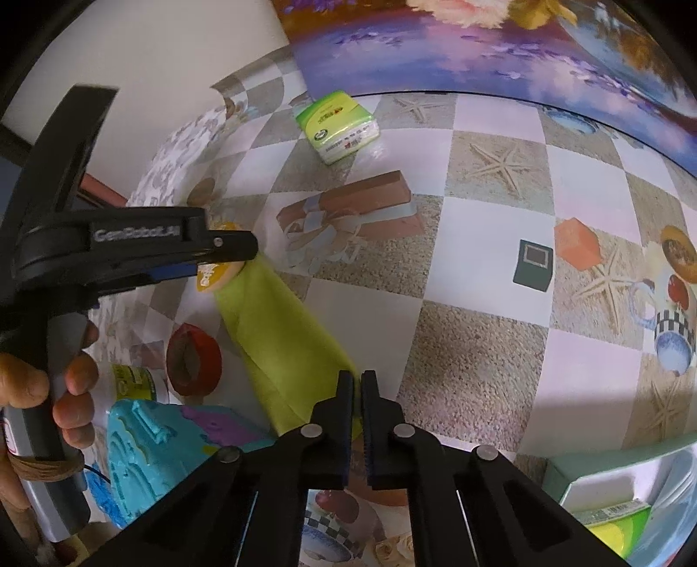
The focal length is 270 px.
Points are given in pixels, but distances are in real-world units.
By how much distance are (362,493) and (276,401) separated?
7.0cm

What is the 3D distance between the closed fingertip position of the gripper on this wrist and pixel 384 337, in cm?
2.6

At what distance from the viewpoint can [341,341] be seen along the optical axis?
0.140 meters

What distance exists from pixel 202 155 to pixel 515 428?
41.9cm

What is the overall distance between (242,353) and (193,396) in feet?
0.228

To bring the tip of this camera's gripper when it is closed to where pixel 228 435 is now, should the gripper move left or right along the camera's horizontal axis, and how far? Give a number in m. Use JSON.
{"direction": "left", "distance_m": 0.062}

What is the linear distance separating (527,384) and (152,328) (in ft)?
1.007

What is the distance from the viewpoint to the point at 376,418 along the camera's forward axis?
8.7cm

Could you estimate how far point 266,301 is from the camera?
6.07 inches

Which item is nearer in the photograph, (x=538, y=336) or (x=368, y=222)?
(x=538, y=336)

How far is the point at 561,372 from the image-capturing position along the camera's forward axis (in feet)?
0.311

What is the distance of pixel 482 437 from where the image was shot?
10.3 cm

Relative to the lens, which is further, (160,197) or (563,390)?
(160,197)

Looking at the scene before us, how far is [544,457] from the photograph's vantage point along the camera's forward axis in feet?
0.286

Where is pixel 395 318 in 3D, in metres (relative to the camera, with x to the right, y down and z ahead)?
(0.021, 0.006, 0.132)

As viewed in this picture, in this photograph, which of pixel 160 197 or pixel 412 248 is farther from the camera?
pixel 160 197

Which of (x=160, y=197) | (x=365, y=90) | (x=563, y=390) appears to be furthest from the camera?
(x=160, y=197)

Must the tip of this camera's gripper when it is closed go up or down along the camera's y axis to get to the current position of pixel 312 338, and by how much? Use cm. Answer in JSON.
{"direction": "up", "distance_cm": 2.0}

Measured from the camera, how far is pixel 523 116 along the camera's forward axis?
0.127 m

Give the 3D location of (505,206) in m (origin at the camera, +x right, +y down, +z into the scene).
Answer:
(0.083, -0.055, 0.122)

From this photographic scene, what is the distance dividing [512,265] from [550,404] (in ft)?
0.230

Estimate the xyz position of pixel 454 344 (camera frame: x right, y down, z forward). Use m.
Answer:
(0.047, 0.018, 0.119)

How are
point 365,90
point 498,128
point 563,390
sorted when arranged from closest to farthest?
point 563,390, point 498,128, point 365,90

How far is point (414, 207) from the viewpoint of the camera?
0.467 ft

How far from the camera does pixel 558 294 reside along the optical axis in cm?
10.3

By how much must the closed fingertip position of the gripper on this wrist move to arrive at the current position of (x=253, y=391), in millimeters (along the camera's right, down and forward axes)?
(-63, 15, 23)
